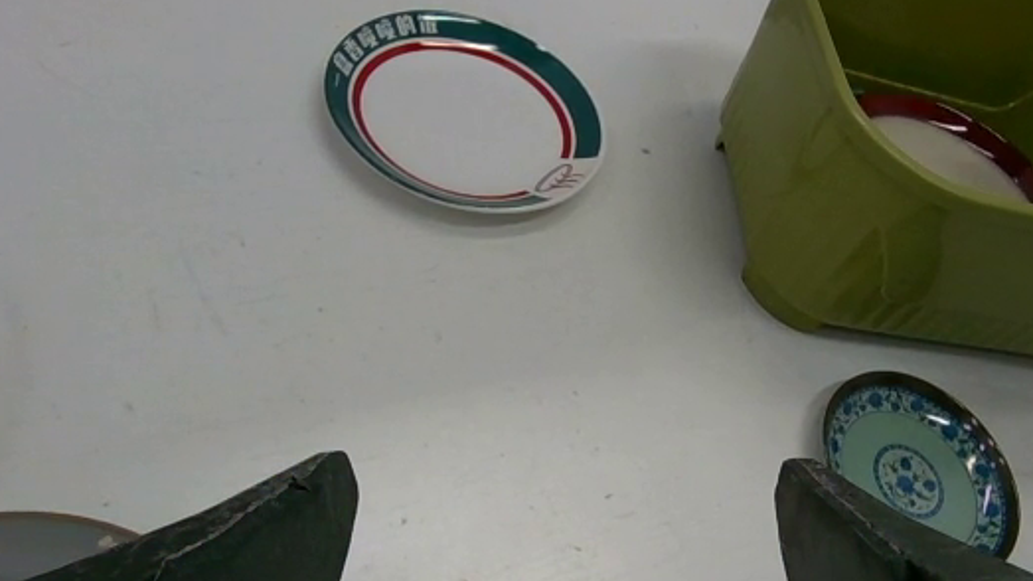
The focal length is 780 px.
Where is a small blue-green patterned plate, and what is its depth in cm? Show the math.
Pixel: (901, 439)
Edges: (830, 405), (1017, 498)
Apparent size = sqrt((1017 - 830)**2 + (498 - 405)**2) = 209 px
Physical size ~ 14.3 cm
Distance from the camera = focal length * physical size / apparent size = 780 * 14.3 / 209 = 53.4 cm
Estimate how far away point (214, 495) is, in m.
0.377
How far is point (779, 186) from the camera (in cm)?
51.1
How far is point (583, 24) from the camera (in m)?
0.669
